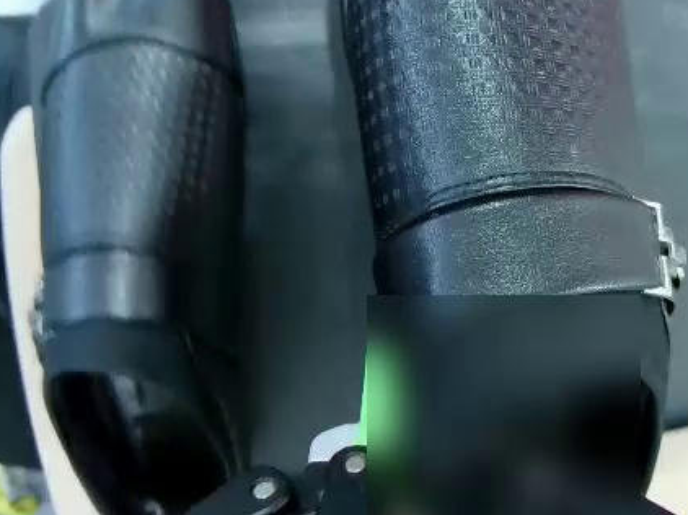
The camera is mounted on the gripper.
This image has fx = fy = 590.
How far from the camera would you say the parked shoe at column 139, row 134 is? ~188mm
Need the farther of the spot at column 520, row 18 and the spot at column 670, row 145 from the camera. the spot at column 670, row 145
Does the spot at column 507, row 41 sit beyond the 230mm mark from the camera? no
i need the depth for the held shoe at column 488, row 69 ~109mm
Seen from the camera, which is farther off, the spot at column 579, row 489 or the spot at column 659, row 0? the spot at column 659, row 0
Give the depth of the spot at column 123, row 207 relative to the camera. ~184mm
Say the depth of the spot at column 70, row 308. ~176mm
